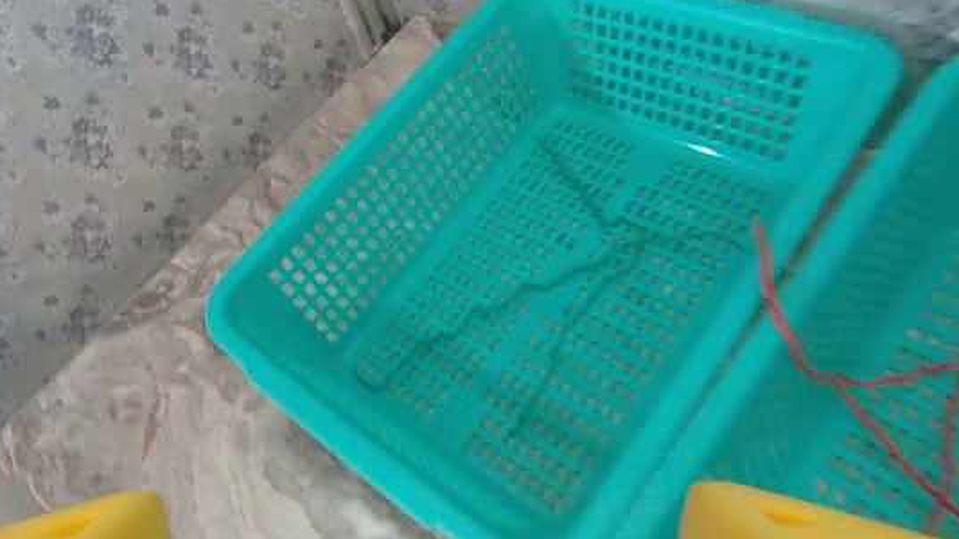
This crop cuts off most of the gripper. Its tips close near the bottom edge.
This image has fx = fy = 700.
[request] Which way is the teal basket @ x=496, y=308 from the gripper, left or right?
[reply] Right.
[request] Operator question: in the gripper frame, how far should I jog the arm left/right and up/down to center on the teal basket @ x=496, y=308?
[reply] Right 5.4 cm, down 16.3 cm.
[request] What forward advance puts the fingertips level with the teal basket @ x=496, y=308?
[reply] About 34.6 cm.
